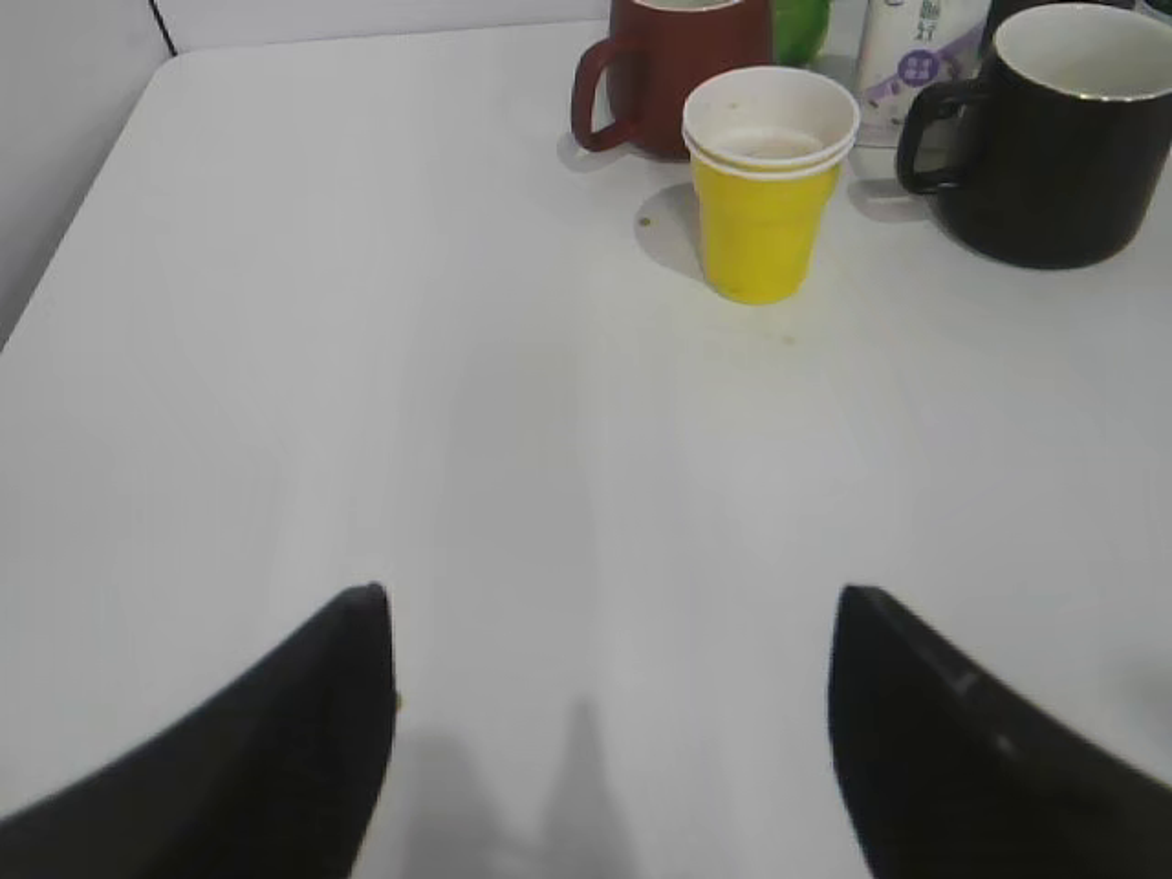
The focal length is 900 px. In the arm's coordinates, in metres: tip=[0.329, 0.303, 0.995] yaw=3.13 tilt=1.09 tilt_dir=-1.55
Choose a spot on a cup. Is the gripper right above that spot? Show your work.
Cup: pixel (1048, 182)
Where the gripper would land: below the image
Error right in the image ≈ 0.183 m
Error up in the image ≈ 0.273 m
Image right, in the arm's axes = (cos(yaw), sin(yaw)) = (cos(3.13), sin(3.13)) = (-1.000, 0.012)
Image up, in the arm's axes = (-sin(yaw), cos(yaw)) = (-0.012, -1.000)
Move = error right × image right + error up × image up = 0.183 × (-1.000, 0.012) + 0.273 × (-0.012, -1.000) = (-0.186, -0.271) m
Goal = tip + move = (0.329, 0.303) + (-0.186, -0.271) = (0.143, 0.032) m
Length of the move = √((-0.186)² + (-0.271)²) = 0.329 m
Lined up (within 0.02 m)? 0.329 ≥ 0.02, so no
